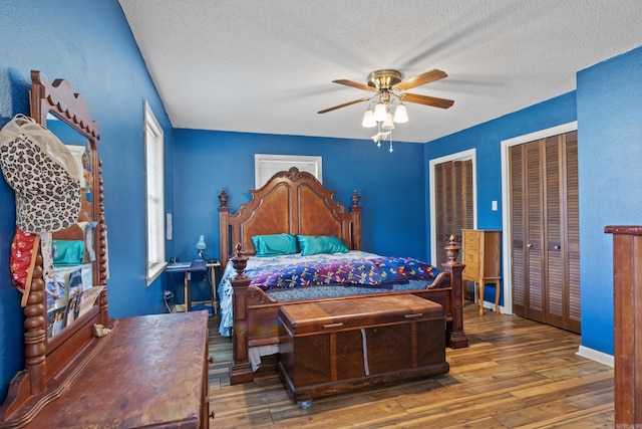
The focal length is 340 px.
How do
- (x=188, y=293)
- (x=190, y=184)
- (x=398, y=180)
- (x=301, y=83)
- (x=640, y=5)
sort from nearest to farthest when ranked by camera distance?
(x=640, y=5) < (x=301, y=83) < (x=188, y=293) < (x=190, y=184) < (x=398, y=180)

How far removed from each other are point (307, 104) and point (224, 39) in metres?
1.50

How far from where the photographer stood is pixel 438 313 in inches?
100

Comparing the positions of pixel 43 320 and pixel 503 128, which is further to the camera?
pixel 503 128

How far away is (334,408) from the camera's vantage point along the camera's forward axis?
221 centimetres

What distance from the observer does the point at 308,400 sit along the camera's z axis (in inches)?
87.8

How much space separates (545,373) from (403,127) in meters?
3.30

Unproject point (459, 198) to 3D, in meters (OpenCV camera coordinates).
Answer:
(2.06, -0.24, 5.07)

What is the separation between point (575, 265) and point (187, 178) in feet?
15.5

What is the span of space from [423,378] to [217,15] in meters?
2.88

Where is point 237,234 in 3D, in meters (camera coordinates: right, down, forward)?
(-1.16, 0.28, 4.72)

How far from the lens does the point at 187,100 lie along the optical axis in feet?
11.9

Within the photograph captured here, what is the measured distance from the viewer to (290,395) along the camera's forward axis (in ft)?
7.59

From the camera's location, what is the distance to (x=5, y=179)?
0.83 m

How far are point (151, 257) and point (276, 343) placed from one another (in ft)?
5.11

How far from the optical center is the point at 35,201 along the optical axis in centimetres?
88

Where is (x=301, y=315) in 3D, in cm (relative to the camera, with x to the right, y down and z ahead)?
(-14, 70, 236)

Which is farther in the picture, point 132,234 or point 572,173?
point 572,173

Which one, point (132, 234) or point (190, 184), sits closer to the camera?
point (132, 234)

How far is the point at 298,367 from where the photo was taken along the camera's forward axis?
224 cm

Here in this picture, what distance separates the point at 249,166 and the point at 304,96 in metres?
1.73

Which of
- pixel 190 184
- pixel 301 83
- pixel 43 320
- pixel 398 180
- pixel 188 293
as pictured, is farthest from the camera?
pixel 398 180

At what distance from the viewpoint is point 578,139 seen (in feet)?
10.1
